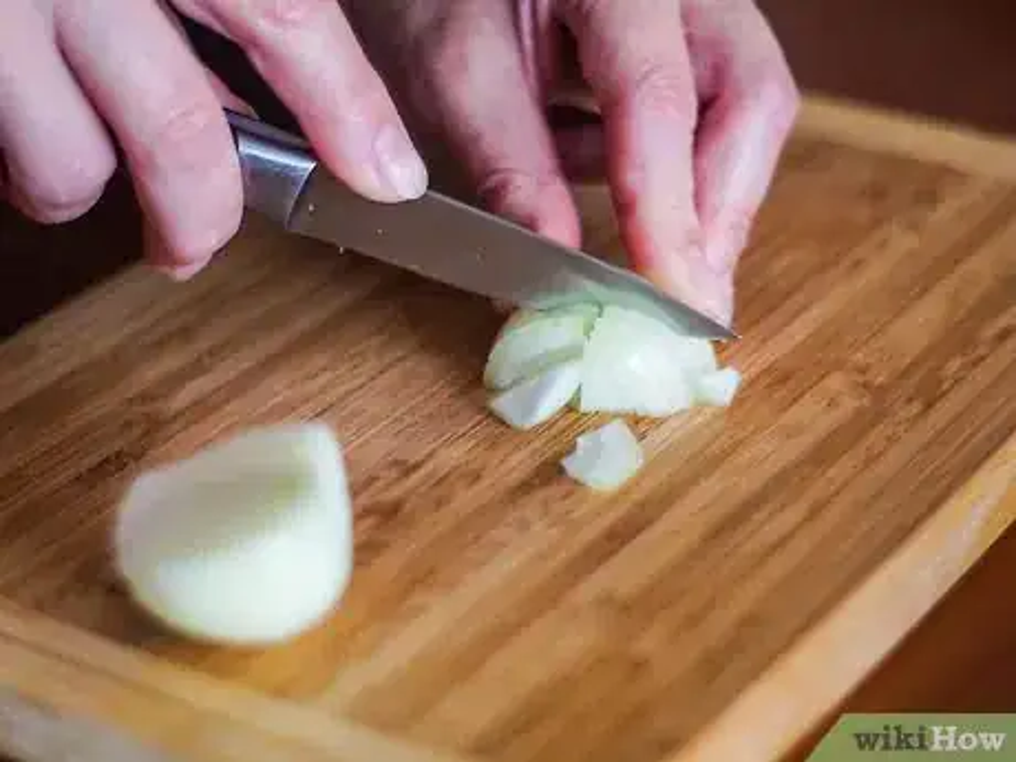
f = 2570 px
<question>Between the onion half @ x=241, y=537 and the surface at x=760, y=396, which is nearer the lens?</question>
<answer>Pretty sure it's the onion half @ x=241, y=537.</answer>
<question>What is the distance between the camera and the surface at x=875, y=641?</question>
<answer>54.4 cm, roughly.</answer>
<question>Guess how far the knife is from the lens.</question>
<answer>Estimated at 59.4 cm.</answer>
